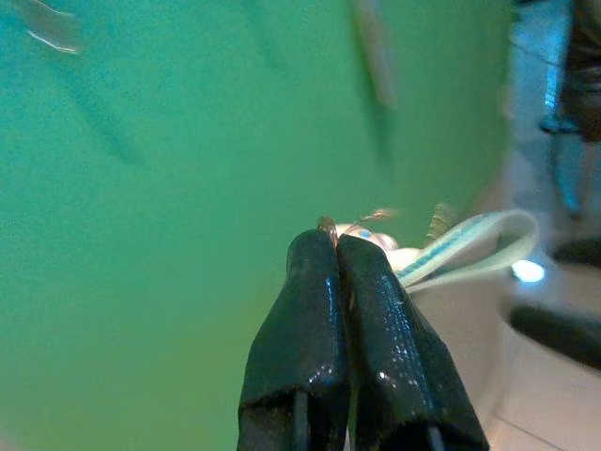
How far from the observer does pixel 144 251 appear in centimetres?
18.4

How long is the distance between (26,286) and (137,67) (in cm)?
10.1

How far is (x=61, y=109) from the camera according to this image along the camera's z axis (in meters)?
0.147

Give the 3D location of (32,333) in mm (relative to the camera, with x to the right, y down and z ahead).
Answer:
(-111, 44, 156)

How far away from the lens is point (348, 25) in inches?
9.74

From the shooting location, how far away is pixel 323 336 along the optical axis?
0.201ft

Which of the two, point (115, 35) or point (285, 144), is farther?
point (285, 144)

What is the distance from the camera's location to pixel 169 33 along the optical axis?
0.171 m

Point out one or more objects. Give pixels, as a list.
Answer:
- keys (372, 235)

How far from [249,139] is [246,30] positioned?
0.056 metres

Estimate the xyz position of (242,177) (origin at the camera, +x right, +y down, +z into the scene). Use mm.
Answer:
(-34, -28, 217)

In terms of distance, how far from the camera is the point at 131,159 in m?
0.171

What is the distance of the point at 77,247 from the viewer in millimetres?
162

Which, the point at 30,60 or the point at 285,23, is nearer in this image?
the point at 30,60

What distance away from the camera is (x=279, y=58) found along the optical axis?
217mm

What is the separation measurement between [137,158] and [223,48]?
7.1 centimetres

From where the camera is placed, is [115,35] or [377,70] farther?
[377,70]

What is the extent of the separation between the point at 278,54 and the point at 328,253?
169mm
